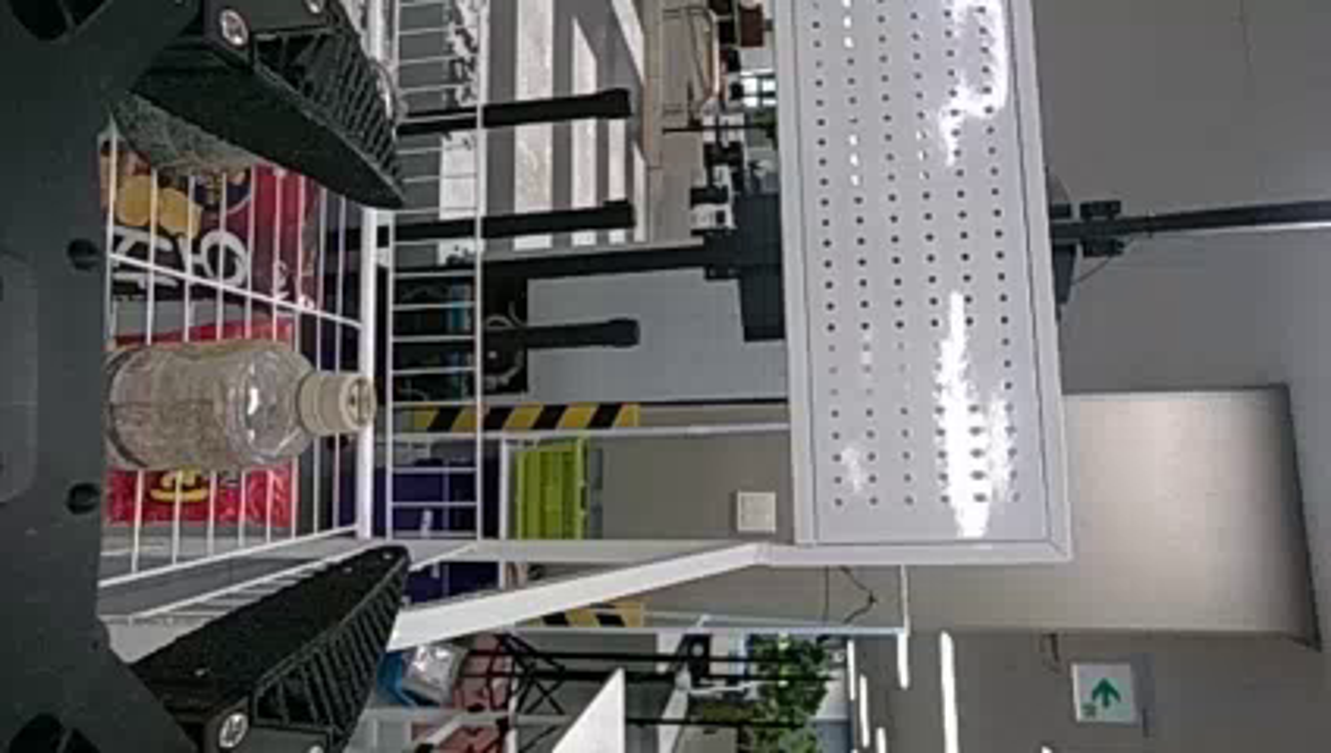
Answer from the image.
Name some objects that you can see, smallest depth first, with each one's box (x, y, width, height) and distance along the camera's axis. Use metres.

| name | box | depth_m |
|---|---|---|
| clear plastic bottle | [107, 342, 270, 129] | 0.303 |
| white perforated metal panel | [779, 0, 288, 562] | 0.492 |
| green plastic crate | [515, 439, 72, 101] | 1.894 |
| green exit sign | [1074, 662, 66, 63] | 2.649 |

